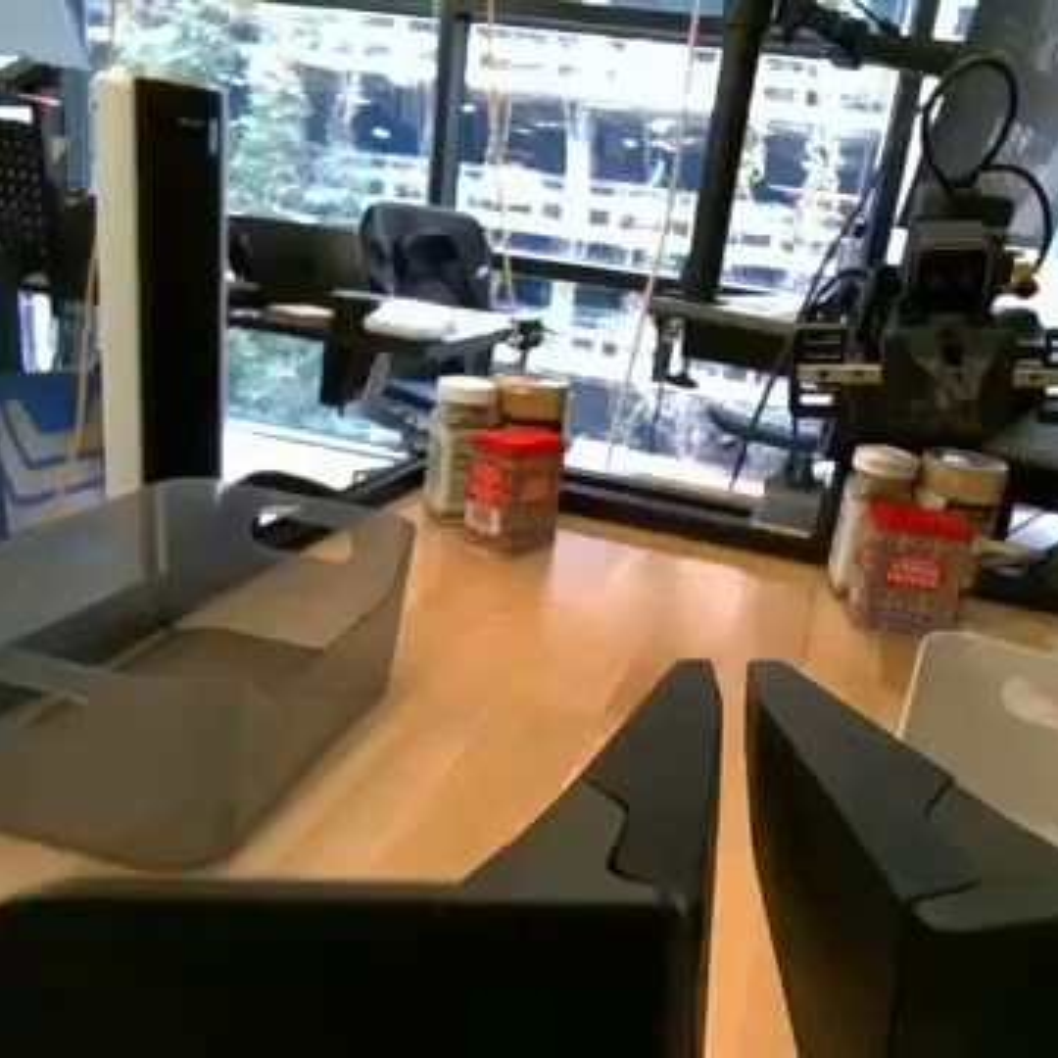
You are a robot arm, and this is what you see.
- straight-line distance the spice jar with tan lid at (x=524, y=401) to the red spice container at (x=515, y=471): 70 millimeters
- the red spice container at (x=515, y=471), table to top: 77 millimeters
